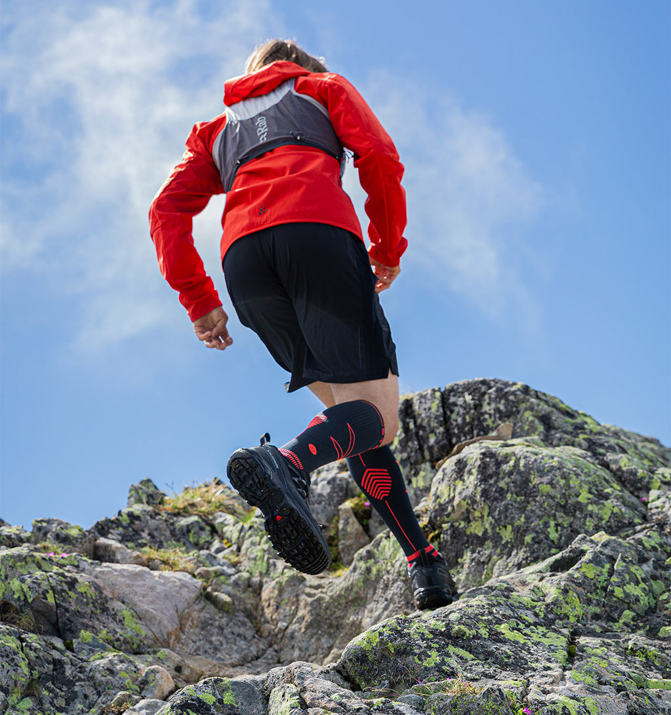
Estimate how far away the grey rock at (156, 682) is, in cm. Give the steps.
Endpoints: (139, 684), (174, 684)
Real span ~ 20.4 cm
Span in pixels = 174 - 139 = 35 px
Focal length ~ 600 px
Distance from the camera = focal length * real span / span in pixels = 600 * 20.4 / 35 = 349.7 cm
